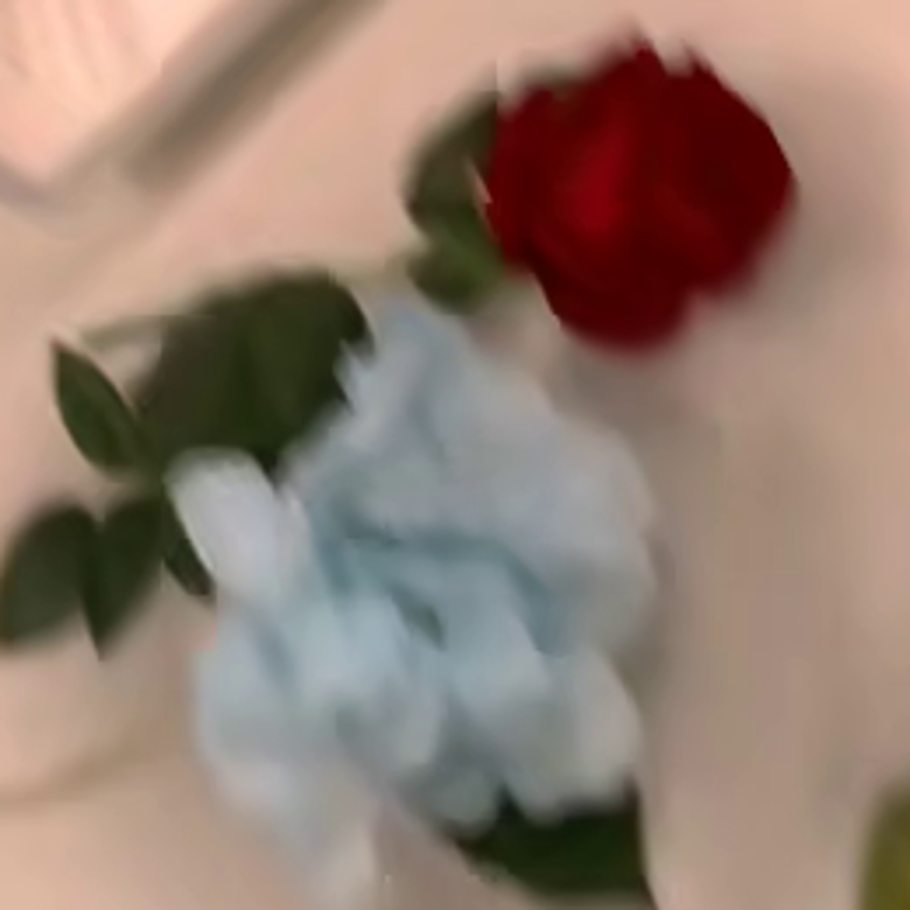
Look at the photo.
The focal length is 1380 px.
Before I do anything, I need to know how wide the rose at pixel (624, 194) is.

I'd estimate 0.076 meters.

Can you tell how far the rose at pixel (624, 194) is from the camera?

Estimated at 0.363 meters.

